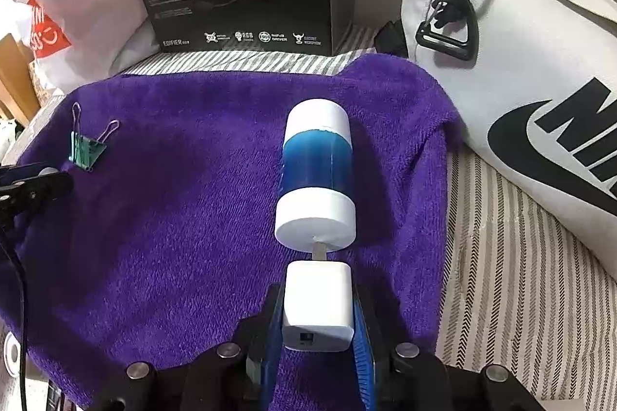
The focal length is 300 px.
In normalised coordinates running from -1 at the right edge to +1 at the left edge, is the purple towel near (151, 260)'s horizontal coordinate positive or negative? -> positive
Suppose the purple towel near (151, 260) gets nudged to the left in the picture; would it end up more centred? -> no
